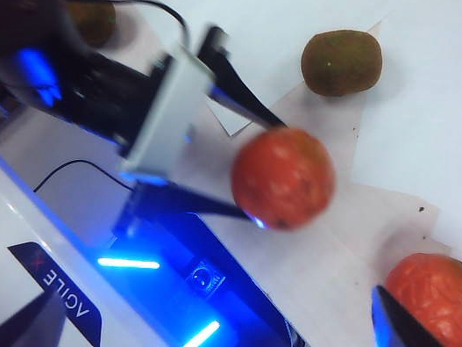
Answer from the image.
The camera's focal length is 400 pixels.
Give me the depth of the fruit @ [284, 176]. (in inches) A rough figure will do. 10
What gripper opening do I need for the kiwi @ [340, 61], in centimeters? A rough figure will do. 7
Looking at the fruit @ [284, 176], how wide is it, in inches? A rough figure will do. 3
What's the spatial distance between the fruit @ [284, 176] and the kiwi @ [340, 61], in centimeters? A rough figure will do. 13
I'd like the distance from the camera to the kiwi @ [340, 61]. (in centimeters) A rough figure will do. 35
